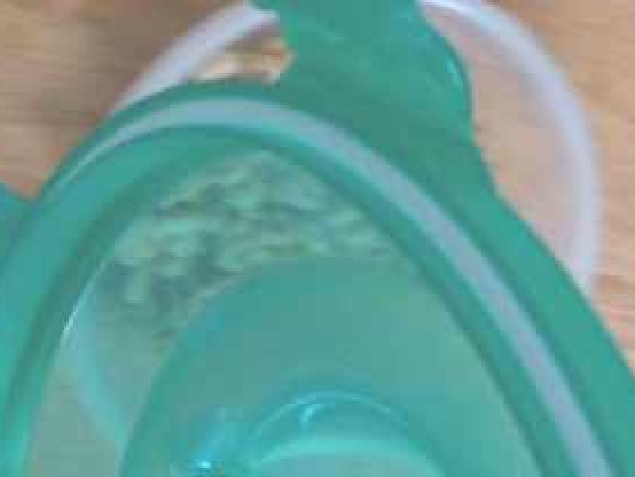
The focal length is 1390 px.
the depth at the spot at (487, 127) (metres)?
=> 0.49 metres.
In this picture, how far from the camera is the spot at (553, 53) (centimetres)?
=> 51 centimetres.
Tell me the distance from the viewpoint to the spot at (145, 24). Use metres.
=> 0.44 metres.
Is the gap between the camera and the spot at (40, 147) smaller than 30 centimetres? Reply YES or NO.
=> NO.
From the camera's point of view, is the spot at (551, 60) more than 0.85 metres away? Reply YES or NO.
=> NO.
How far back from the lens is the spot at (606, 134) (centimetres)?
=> 52 centimetres.
